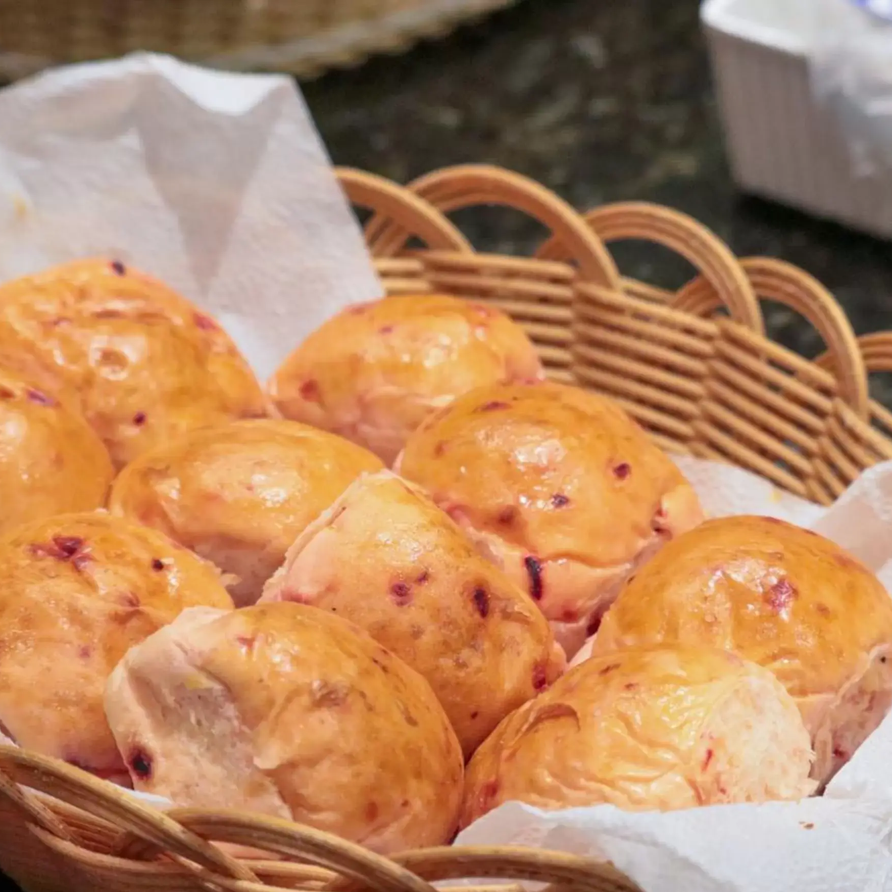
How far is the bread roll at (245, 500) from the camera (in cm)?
70.8
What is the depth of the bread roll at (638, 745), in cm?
64.6
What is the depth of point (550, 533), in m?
0.715
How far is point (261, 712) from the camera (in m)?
0.642
